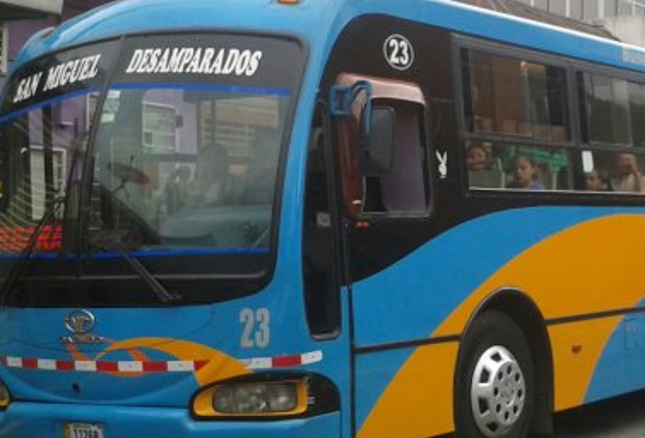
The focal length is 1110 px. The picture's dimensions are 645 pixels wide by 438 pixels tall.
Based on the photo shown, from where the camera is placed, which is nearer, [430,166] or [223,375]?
[223,375]

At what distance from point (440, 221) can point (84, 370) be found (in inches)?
88.0

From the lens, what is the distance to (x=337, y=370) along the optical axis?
586 cm

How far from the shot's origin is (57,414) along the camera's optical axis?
19.8 ft

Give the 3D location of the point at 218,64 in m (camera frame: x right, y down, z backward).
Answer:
(-0.56, -0.83, -5.98)

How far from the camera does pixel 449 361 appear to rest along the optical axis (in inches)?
262

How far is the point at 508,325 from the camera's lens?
720cm

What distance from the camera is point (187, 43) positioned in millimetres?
6061

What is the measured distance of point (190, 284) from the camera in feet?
18.8

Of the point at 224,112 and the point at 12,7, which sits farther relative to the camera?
the point at 12,7

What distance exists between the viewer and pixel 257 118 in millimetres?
5908

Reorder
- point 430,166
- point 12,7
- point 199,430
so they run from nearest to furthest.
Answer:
1. point 199,430
2. point 430,166
3. point 12,7

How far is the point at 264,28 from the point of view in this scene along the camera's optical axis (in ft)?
19.9

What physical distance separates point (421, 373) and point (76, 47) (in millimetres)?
2770

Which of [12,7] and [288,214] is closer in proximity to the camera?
[288,214]

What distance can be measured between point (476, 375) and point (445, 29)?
7.14ft

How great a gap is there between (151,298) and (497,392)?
2439 mm

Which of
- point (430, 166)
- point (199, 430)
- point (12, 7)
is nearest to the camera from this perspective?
point (199, 430)

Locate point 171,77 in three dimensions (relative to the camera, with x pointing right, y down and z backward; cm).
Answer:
(-81, -76, -602)

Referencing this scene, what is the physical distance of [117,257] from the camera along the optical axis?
5886mm

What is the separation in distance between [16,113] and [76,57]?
0.62 metres

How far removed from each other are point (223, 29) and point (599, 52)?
11.4 feet

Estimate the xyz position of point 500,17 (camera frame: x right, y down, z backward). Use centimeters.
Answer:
(120, -136, -740)
